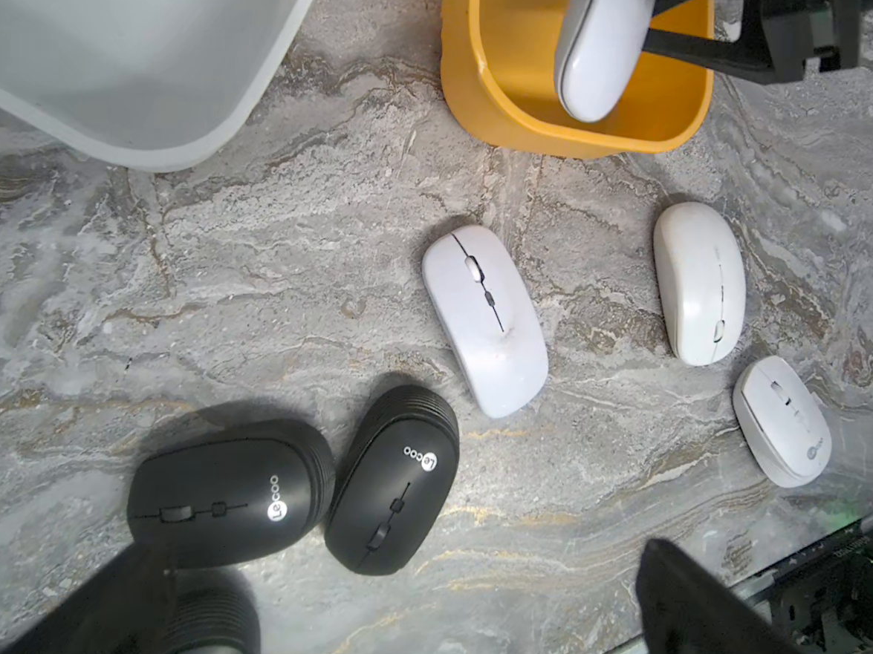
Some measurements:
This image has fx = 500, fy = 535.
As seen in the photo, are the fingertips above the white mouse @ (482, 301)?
No
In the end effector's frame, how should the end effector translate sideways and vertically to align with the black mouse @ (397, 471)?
0.5 cm to the left, 10.8 cm down
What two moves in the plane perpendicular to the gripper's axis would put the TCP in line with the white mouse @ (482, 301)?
4.3 cm to the right, 4.5 cm down
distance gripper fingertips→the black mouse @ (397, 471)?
Around 17.0 cm
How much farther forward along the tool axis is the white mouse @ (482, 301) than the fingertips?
Around 19.3 cm
